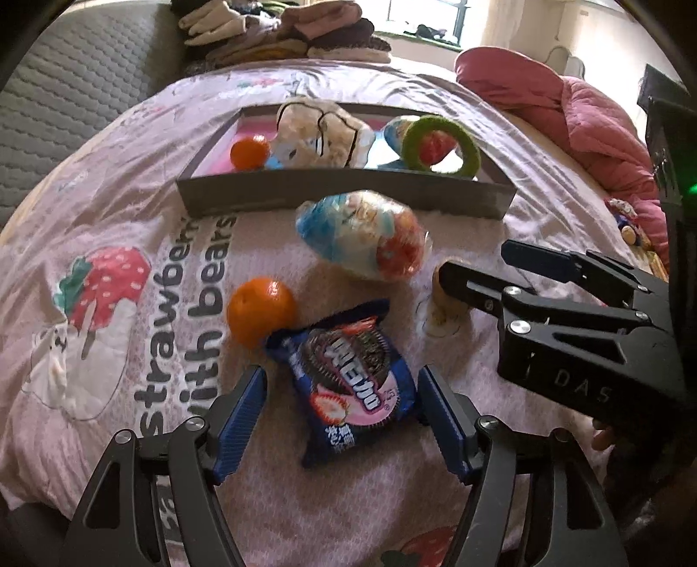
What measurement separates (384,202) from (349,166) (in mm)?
85

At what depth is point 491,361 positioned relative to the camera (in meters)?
0.140

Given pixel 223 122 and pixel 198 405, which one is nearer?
pixel 198 405

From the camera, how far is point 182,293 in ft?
0.491

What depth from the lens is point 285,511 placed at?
0.092 metres

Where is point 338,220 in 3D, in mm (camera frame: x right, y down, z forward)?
(-3, -38, 128)

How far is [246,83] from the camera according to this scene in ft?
1.540

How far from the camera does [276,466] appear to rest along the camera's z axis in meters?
0.104

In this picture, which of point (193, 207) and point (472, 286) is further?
point (193, 207)

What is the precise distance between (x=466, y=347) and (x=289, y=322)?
101mm

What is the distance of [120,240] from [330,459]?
24.1cm

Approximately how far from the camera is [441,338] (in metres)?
0.147

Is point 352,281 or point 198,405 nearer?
point 198,405

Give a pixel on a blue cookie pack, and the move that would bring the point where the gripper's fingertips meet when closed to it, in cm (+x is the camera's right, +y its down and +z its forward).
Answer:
(353, 388), offset (0.4, 0.2, -2.3)

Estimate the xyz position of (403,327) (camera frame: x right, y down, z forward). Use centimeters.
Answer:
(3.3, 1.6, 14.8)

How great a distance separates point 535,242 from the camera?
199 mm

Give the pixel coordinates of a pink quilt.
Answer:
(587, 122)

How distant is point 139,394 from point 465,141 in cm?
32.0

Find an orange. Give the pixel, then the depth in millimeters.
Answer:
(262, 312), 125 millimeters

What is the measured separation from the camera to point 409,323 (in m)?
0.150

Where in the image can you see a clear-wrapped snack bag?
(363, 238)
